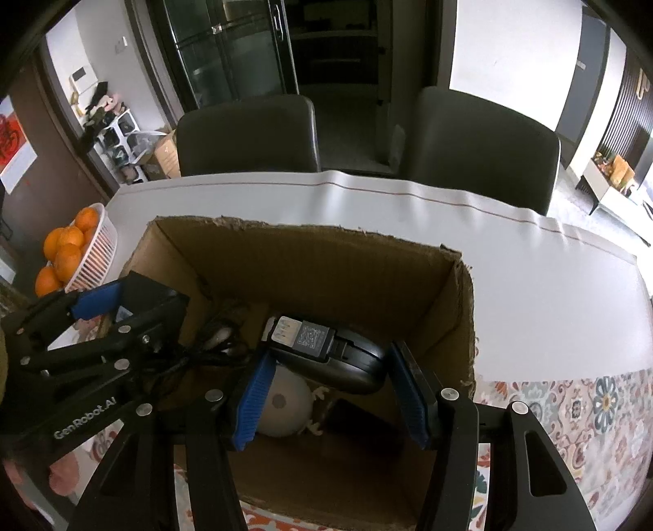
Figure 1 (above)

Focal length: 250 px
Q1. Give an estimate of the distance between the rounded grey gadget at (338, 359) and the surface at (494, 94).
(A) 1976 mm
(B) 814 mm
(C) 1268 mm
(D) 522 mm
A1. C

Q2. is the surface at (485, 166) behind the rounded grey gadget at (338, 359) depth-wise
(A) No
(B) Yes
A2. B

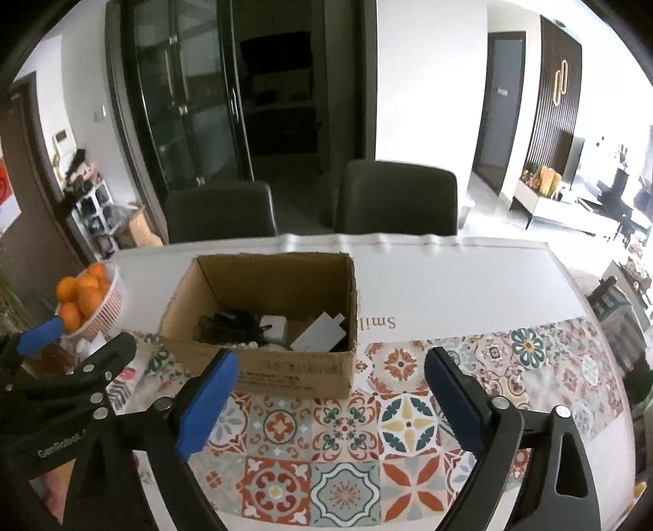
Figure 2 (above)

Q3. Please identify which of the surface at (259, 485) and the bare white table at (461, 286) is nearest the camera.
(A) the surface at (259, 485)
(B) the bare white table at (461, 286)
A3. A

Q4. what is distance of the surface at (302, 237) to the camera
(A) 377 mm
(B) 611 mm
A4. B

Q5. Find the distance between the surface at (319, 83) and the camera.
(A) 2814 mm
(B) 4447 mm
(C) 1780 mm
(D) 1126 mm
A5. D

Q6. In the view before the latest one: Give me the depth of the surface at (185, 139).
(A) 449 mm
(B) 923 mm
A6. A

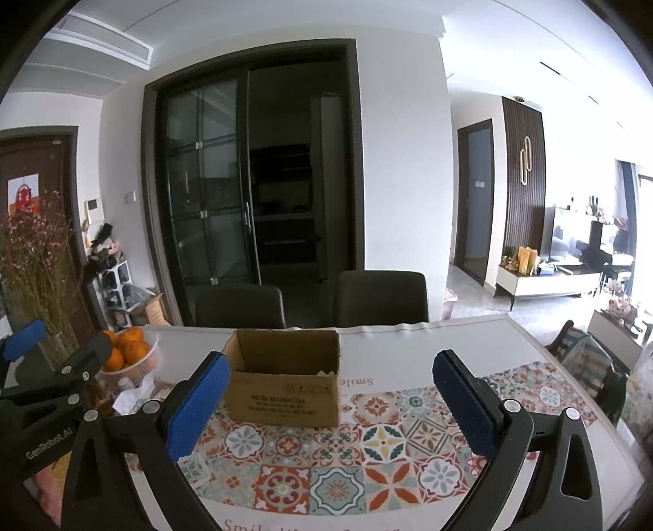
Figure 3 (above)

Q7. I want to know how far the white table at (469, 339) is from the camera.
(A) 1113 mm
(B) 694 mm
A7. B

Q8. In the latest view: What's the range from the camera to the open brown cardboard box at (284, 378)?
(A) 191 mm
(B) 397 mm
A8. B

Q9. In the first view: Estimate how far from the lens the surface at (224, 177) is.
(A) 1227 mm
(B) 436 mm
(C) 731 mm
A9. B

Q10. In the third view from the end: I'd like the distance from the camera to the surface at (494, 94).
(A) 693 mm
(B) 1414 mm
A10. A

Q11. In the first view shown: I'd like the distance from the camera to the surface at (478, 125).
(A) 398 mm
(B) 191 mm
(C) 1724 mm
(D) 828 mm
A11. A

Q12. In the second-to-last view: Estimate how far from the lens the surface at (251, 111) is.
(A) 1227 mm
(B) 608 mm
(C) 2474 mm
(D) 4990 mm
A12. C

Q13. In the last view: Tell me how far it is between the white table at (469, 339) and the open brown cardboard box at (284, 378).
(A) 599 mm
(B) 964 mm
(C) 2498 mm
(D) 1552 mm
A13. A

